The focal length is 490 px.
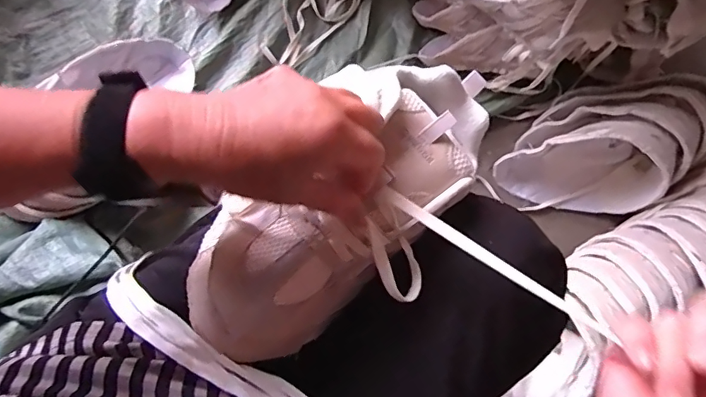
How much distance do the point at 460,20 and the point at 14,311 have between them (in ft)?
2.36

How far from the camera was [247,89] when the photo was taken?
284 millimetres

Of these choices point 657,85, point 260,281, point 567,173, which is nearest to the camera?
point 260,281

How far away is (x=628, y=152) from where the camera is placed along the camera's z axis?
750mm

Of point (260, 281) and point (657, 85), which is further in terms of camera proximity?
point (657, 85)

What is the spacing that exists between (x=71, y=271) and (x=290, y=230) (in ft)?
1.40

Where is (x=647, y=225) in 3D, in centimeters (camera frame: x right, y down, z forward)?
(40.9, 3.7, 68.3)

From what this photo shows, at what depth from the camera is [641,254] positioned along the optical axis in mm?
621

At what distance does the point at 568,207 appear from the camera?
0.78m

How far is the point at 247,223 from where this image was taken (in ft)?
1.14

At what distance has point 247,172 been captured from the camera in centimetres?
26.8

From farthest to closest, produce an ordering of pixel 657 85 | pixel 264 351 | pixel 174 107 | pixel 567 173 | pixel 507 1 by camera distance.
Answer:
pixel 567 173, pixel 657 85, pixel 507 1, pixel 264 351, pixel 174 107

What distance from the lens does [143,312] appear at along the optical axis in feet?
1.19

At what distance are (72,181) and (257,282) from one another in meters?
0.12

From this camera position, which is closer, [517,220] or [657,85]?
[517,220]

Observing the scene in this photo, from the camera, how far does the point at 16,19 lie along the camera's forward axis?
798 millimetres

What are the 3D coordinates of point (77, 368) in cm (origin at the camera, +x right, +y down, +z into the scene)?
(-18.9, 11.6, 33.8)

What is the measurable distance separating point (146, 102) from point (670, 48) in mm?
599

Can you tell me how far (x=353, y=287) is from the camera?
37.4 centimetres

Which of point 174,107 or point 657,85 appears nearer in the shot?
point 174,107

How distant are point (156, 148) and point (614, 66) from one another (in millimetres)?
741

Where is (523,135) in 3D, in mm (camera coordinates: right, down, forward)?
(259, -95, 748)

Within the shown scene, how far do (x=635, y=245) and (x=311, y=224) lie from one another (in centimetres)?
49.4
